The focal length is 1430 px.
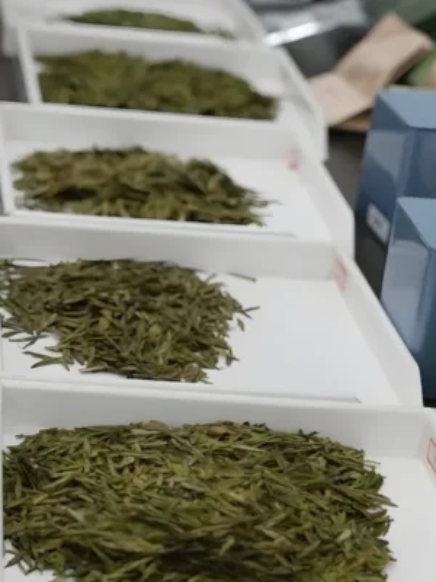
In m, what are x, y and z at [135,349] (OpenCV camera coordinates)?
(-0.08, 0.06, 1.43)

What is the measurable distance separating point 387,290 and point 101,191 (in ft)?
1.29

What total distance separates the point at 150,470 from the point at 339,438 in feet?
0.67

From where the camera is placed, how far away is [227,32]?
2.54 meters

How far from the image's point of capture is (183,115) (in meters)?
2.04

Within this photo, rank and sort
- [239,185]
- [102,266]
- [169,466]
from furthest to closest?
[239,185], [102,266], [169,466]

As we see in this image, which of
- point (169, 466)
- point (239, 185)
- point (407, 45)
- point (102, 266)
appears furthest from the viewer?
point (407, 45)

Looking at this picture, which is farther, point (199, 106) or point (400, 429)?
point (199, 106)

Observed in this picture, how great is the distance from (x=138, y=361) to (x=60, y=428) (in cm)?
15

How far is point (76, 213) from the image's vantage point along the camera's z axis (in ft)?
5.60

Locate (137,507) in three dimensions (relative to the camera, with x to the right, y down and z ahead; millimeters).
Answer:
(-65, 175, 1154)

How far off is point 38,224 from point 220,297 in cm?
22

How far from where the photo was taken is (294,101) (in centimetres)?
225

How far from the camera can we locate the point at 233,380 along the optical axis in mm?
1416

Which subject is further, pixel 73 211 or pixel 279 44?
pixel 279 44

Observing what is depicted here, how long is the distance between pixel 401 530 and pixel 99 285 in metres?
0.48

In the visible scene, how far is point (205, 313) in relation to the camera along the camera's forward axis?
5.02ft

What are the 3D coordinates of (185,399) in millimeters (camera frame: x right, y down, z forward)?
(-30, 99, 1303)

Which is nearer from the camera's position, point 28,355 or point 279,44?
point 28,355

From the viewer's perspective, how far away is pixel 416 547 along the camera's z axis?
1.20 m

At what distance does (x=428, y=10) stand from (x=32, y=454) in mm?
1580

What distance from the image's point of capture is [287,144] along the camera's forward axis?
202 centimetres

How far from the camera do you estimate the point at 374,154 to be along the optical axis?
1950mm
